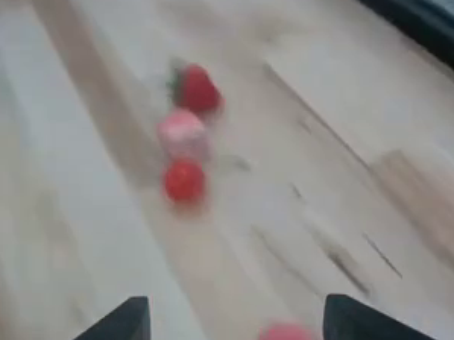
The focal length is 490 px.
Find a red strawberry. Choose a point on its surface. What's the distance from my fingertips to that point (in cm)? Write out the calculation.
Where the fingertips would meet: pixel (240, 312), depth ≈ 10.9 cm
Red strawberry: pixel (195, 94), depth ≈ 32.3 cm
Forward = object depth − fingertip depth = 32.3 − 10.9 = 21.4 cm
Right of the fingertips ≈ -0.9 cm
Down from the fingertips ≈ -10.6 cm
Total distance = √(forward² + right² + down²) = √(21.4² + (-0.9)² + (-10.6)²) = 23.9 cm
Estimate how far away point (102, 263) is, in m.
0.28
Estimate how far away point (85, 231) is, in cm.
29.8
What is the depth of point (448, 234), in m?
0.26
